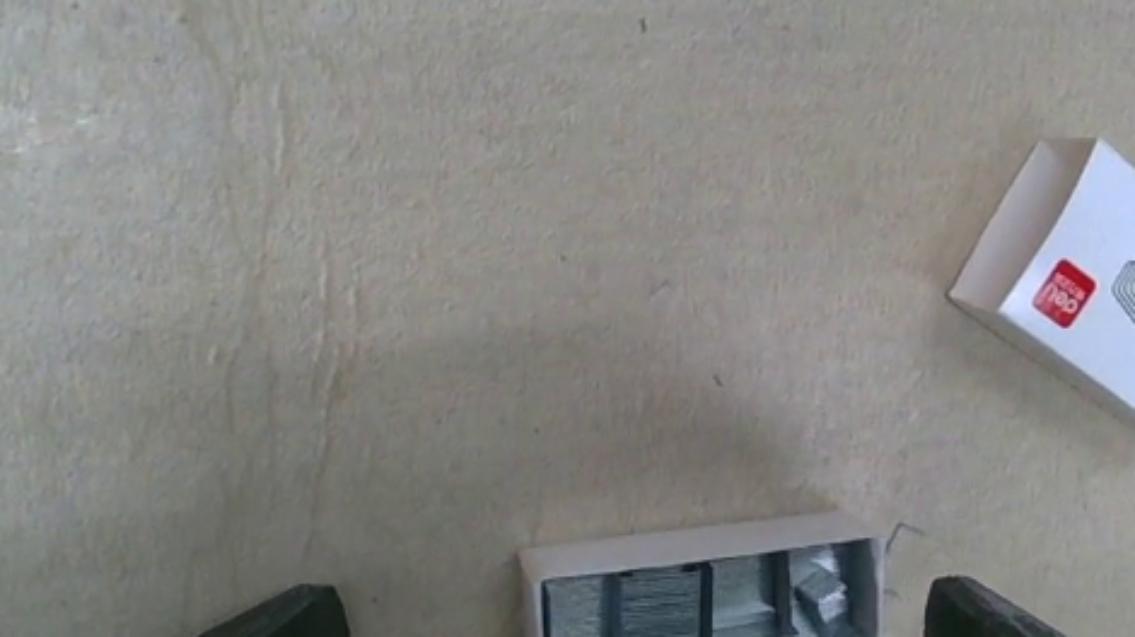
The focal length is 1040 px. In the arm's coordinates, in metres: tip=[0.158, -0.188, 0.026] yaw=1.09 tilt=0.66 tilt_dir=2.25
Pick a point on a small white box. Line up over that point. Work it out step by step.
Small white box: at (1104, 281)
Where the gripper would land: (626, 587)
Error right in the image ≈ 0.074 m
Error up in the image ≈ 0.044 m
Image right, in the arm's axes = (cos(yaw), sin(yaw)) = (cos(1.09), sin(1.09)) = (0.462, 0.887)
Image up, in the arm's axes = (-sin(yaw), cos(yaw)) = (-0.887, 0.462)
Move = error right * image right + error up * image up = 0.074 * (0.462, 0.887) + 0.044 * (-0.887, 0.462) = (-0.005, 0.086) m
New position = tip + move = (0.158, -0.188) + (-0.005, 0.086) = (0.153, -0.102) m
Length of the move = sqrt((-0.005)^2 + 0.086^2) = 0.086 m
Lined up before moving (within 0.02 m)? 0.086 >= 0.02, so no
